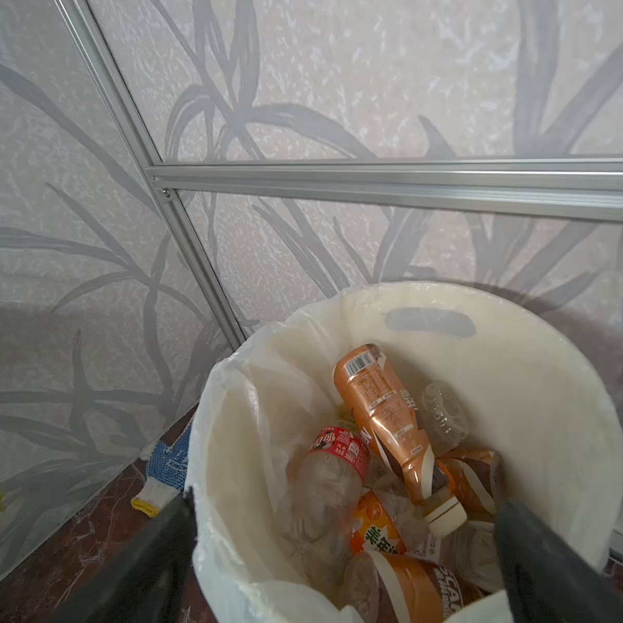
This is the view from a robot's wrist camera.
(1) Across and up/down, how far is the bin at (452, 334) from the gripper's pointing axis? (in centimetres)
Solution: The sideways and vertical offset from the gripper's axis to the bin at (452, 334) is 11.1 centimetres to the right and 8.1 centimetres down.
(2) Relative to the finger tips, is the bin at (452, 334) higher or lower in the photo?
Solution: In the photo, the bin at (452, 334) appears higher than the finger tips.
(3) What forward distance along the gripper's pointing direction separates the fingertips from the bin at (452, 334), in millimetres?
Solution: The bin at (452, 334): 231 millimetres.
